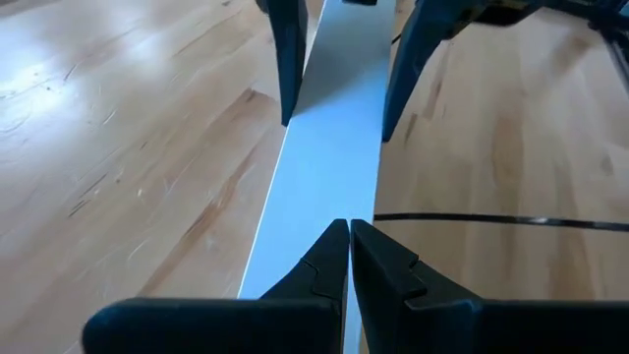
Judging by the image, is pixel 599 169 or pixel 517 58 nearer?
pixel 599 169

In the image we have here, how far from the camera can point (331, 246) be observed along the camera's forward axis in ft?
0.268

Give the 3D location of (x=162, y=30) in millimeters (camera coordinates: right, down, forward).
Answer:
(-169, -163, 345)

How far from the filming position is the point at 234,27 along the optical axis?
0.373 metres

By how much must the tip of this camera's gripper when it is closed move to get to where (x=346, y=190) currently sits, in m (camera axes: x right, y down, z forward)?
(0.002, -0.015, 0.026)

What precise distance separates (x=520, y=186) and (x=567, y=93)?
208 millimetres

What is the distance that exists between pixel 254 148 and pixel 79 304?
0.497ft

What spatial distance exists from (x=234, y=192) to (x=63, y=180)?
11.6cm

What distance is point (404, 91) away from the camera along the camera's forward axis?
0.554ft

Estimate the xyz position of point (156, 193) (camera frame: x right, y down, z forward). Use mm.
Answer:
(-113, 9, 223)

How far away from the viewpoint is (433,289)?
0.199 feet

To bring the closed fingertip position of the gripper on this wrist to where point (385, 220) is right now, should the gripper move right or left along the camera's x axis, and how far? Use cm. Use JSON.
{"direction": "right", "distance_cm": 4.1}

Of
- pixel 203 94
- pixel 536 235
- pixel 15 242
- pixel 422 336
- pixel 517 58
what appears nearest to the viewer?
pixel 422 336

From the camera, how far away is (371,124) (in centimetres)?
16.0

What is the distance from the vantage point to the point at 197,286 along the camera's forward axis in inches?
7.45

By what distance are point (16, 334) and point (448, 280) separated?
212mm

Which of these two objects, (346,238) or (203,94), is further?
(203,94)

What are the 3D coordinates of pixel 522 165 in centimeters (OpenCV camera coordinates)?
(19.4, -1.3, 29.8)

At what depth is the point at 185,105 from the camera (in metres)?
0.280

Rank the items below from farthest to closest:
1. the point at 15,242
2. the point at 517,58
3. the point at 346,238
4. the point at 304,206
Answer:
the point at 517,58 > the point at 15,242 > the point at 304,206 > the point at 346,238

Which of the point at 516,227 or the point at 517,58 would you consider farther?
the point at 517,58

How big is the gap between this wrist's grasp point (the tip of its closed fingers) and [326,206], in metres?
0.023

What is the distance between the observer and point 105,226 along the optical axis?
0.664 feet

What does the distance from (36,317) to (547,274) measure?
0.323 meters

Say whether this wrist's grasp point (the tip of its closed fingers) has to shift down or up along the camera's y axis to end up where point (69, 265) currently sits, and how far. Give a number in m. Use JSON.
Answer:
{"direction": "down", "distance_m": 0.031}

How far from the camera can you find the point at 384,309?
6.8 centimetres

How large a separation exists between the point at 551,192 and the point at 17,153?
1.409 ft
